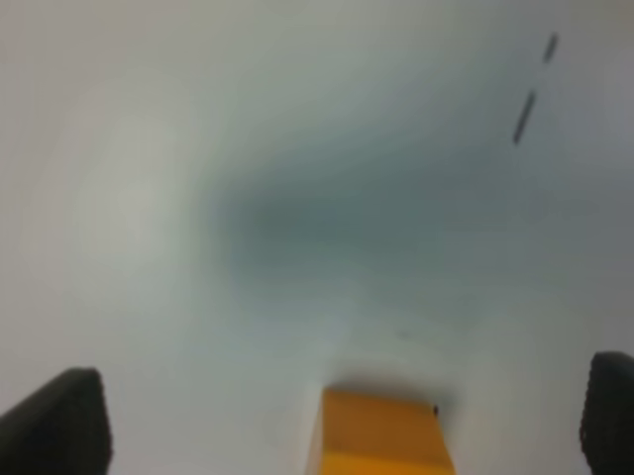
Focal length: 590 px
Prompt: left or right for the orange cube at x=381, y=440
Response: right

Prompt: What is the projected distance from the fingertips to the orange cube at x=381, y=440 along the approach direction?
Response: 52 millimeters

